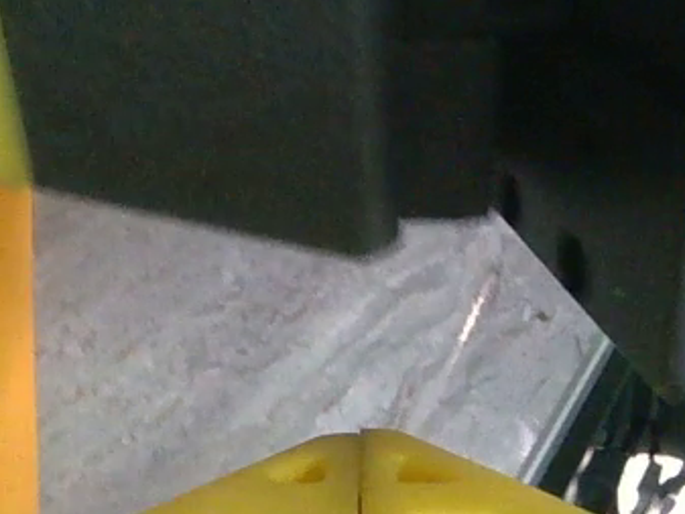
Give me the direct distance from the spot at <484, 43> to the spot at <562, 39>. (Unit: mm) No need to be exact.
7 millimetres
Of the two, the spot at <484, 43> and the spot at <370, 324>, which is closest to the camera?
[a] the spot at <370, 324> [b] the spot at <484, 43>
[b]
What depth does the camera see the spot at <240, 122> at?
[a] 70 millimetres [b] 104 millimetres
[a]
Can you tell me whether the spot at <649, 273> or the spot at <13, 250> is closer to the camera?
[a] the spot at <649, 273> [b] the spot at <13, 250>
[a]
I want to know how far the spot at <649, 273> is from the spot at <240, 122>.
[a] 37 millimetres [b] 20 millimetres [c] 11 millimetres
[a]
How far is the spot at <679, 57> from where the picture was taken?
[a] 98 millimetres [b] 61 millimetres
[b]
